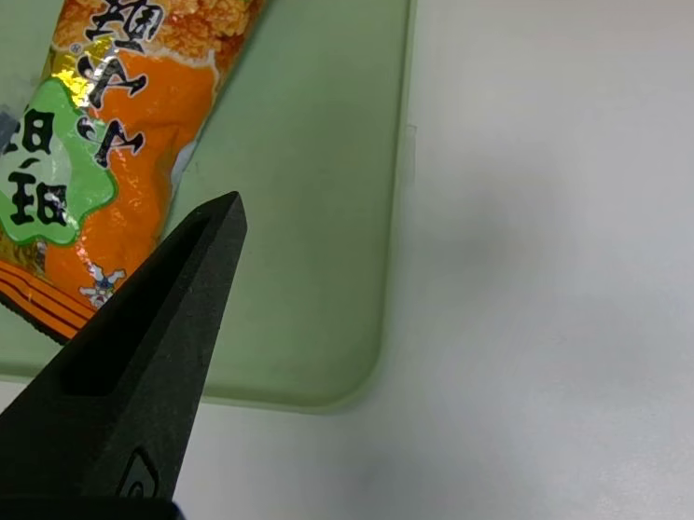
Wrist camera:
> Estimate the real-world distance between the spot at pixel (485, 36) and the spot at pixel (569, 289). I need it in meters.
0.133 m.
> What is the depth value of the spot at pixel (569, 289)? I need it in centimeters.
26.8 cm.
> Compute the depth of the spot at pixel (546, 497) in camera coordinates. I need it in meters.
0.260 m.
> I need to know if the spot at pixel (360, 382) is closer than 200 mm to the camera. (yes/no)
No.
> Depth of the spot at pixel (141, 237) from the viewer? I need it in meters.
0.293 m.
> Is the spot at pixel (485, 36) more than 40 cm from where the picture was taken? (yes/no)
No.
